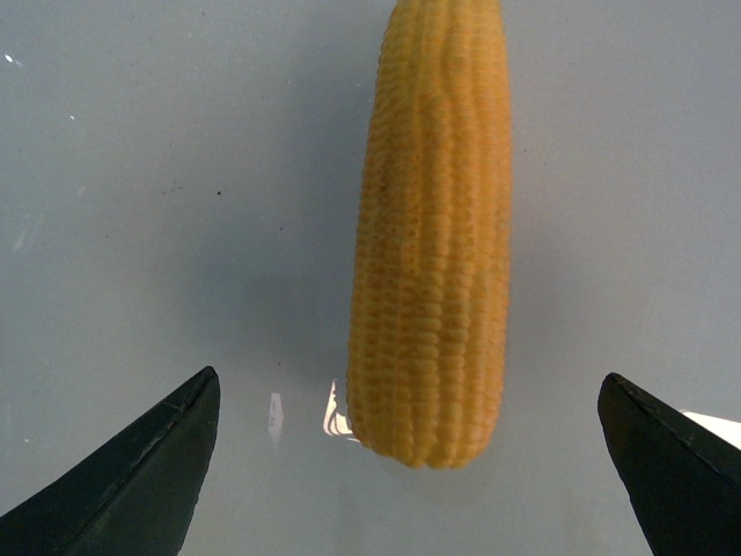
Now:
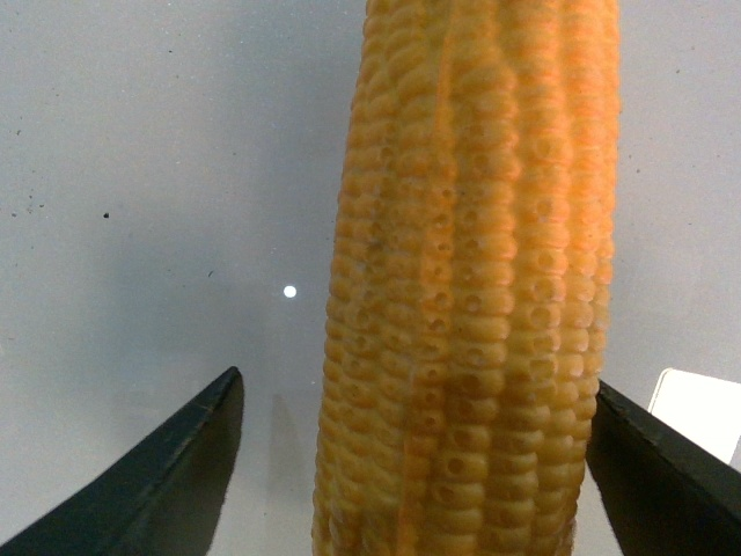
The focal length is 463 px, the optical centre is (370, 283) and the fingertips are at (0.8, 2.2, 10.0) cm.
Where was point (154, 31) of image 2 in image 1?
[243, 48]
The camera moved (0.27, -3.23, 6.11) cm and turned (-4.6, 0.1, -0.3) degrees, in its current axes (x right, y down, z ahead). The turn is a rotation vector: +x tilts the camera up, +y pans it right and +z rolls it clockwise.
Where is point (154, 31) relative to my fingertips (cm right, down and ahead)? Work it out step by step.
In image 1: (243, 48)
Lens distortion: small
Without the rotation = (243, 48) rotated by (4.6, -0.1, 0.3) degrees = (238, -2)
Disparity in x = 238 - 154 = 84 px
Pixels from centre = 238 - 370 = -132 px
Depth = (focal length × move right - pixels from centre × move ahead) / disparity = (463 × 0.27 - (-132) × 6.11) / 84 = (125.01 - (-806.52)) / 84 = 931.53 / 84 = 11.1 cm
Right of the camera = (x - centre x) × depth / focal length = (154 - 370) × 11.1 / 463 = -5.2 cm
Down from the camera = (y - centre y) × depth / focal length = (31 - 283) × 11.1 / 463 = -6.0 cm
From the fingertips = (right, down, depth) - fingertips = (-5.2, -6.0, 11.1) - (0.8, 2.2, 10.0) = (-6.0, -8.2, 1.1) cm
Between the fingers? no
